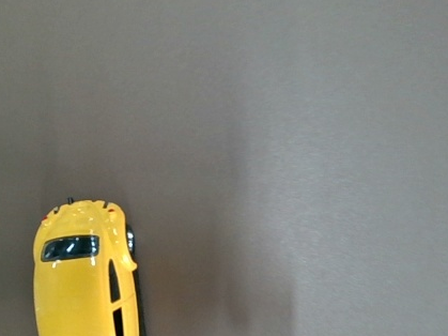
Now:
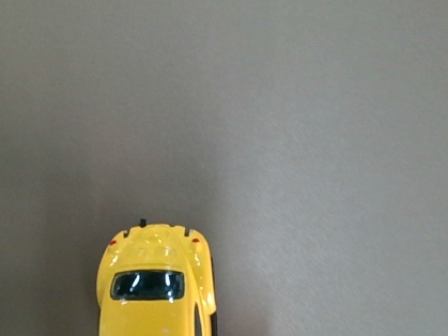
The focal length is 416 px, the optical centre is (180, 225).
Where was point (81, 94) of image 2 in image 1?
[54, 90]
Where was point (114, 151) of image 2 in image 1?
[83, 138]
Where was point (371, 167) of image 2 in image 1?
[306, 146]
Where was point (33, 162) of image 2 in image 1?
[16, 149]
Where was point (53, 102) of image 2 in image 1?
[31, 97]
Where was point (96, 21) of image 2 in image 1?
[64, 26]
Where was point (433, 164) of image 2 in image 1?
[362, 142]
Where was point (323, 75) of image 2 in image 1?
[262, 65]
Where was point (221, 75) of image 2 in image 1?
[172, 69]
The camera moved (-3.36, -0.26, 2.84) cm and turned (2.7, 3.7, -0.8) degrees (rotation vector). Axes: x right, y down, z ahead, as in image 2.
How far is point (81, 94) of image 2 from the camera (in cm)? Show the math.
Match in image 1: (54, 90)
Lens distortion: small
Corrected for the turn = (54, 90) rotated by (-2.7, -3.7, 0.8) degrees = (28, 107)
Disparity in x = 28 - 81 = -53 px
Pixels from centre = 28 - 180 = -152 px
Depth = (focal length × move right - pixels from centre × move ahead) / disparity = (416 × (-3.36) - (-152) × 2.84) / (-53) = (-1397.76 - (-431.68)) / (-53) = -966.08 / (-53) = 18.2 cm
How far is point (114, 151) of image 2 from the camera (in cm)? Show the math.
Match in image 1: (83, 138)
Lens distortion: small
Corrected for the turn = (83, 138) rotated by (-2.7, -3.7, 0.8) degrees = (56, 155)
Disparity in x = 56 - 114 = -58 px
Pixels from centre = 56 - 180 = -124 px
Depth = (focal length × move right - pixels from centre × move ahead) / disparity = (416 × (-3.36) - (-124) × 2.84) / (-58) = (-1397.76 - (-352.16)) / (-58) = -1045.6 / (-58) = 18.0 cm
